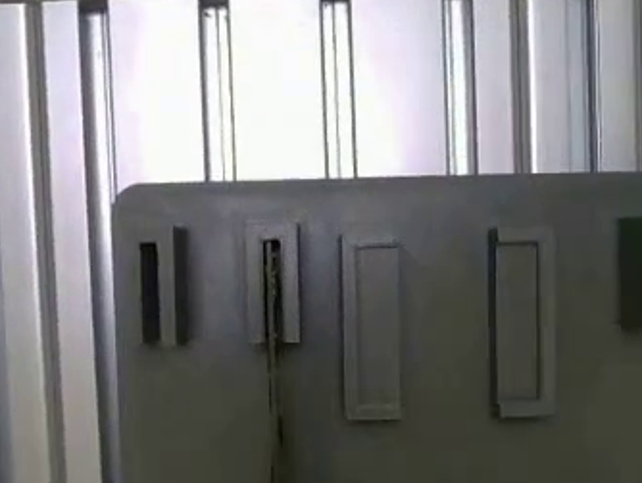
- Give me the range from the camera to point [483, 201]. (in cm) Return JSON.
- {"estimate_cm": 24.4}
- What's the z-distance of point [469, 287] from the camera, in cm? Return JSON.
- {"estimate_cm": 24.3}
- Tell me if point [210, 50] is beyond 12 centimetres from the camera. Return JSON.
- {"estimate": true}
